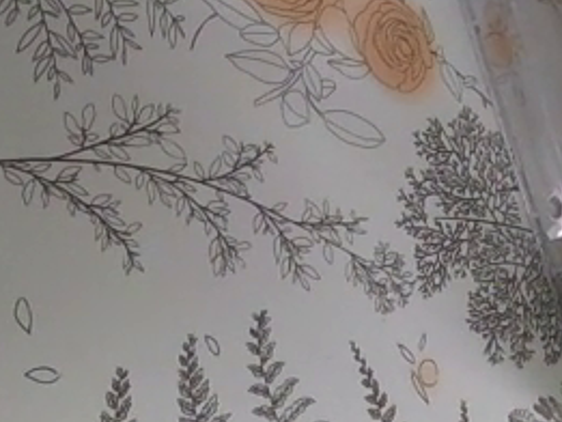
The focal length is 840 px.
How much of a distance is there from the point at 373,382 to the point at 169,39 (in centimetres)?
9.7

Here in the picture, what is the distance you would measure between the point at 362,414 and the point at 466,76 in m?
0.105

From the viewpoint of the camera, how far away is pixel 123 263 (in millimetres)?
178

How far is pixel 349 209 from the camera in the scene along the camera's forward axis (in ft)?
0.709

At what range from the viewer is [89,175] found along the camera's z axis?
0.177 m

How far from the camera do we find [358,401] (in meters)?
0.209

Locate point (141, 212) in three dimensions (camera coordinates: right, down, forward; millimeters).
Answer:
(-30, 1, 182)

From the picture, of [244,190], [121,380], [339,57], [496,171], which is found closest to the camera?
[121,380]

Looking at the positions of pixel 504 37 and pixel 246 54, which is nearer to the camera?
pixel 246 54

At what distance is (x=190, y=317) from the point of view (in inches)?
7.28

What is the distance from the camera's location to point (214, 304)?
0.189 meters

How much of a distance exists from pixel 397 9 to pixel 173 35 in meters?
0.073

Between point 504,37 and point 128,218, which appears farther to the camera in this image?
point 504,37

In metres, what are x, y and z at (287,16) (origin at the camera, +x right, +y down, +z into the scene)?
(0.002, -0.048, 0.214)

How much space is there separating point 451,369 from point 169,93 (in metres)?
0.108

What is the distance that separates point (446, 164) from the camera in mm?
240

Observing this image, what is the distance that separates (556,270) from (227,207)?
0.122m

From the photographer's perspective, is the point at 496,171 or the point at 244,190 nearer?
the point at 244,190

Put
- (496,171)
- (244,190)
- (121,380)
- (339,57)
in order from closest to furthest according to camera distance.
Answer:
(121,380) < (244,190) < (339,57) < (496,171)

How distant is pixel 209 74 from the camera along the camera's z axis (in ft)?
0.649

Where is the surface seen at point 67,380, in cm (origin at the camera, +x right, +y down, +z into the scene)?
(-4.3, 3.4, 16.7)

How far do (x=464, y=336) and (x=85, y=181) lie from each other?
0.383 feet

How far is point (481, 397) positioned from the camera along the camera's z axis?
0.771 feet
